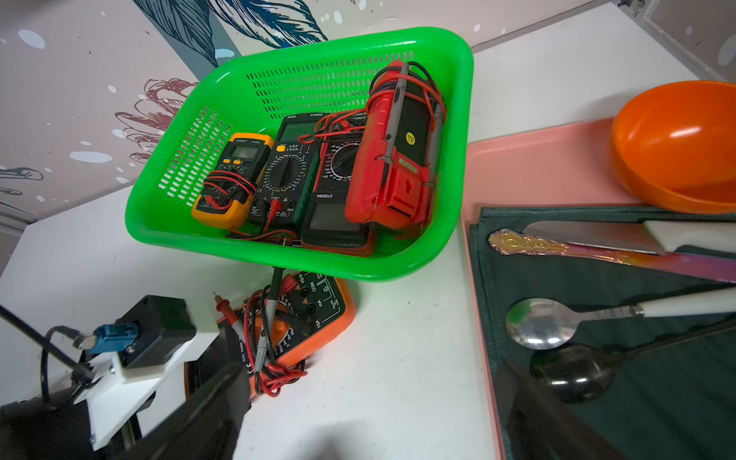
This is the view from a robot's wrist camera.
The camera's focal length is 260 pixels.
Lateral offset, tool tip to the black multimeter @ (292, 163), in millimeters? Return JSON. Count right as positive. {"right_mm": -95}
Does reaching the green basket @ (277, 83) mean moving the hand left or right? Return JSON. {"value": "left"}
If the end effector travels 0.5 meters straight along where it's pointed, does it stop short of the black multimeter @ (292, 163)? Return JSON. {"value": false}
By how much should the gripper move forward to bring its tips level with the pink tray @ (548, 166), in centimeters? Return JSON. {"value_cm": 21.7}
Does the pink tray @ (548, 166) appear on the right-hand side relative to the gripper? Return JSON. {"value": true}
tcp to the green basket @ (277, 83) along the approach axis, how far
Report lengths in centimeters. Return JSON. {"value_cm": 34.1}
